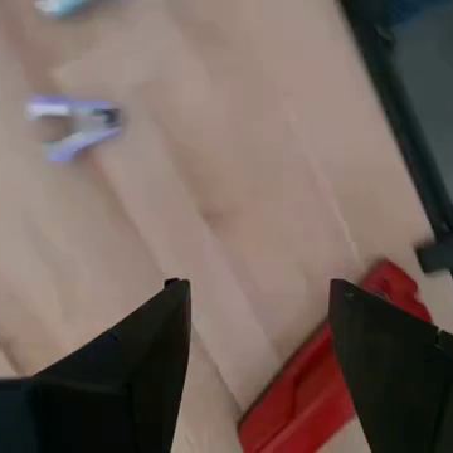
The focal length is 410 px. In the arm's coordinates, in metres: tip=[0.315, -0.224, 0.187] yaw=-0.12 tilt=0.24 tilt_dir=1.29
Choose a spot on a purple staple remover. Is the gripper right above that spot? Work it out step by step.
Purple staple remover: at (95, 115)
Going straight down, the gripper lands at: (230, 228)
Gap right in the picture: about -0.091 m
Gap up in the picture: about 0.078 m
Picture right, in the arm's axes = (cos(yaw), sin(yaw)) = (cos(-0.12), sin(-0.12)) = (0.993, -0.120)
Picture up, in the arm's axes = (-sin(yaw), cos(yaw)) = (0.120, 0.993)
Move = gap right * picture right + gap up * picture up = -0.091 * (0.993, -0.120) + 0.078 * (0.120, 0.993) = (-0.081, 0.088) m
Goal = tip + move = (0.315, -0.224) + (-0.081, 0.088) = (0.234, -0.136) m
Length of the move = sqrt((-0.081)^2 + 0.088^2) = 0.120 m
Lined up (within 0.02 m)? 0.120 >= 0.02, so no
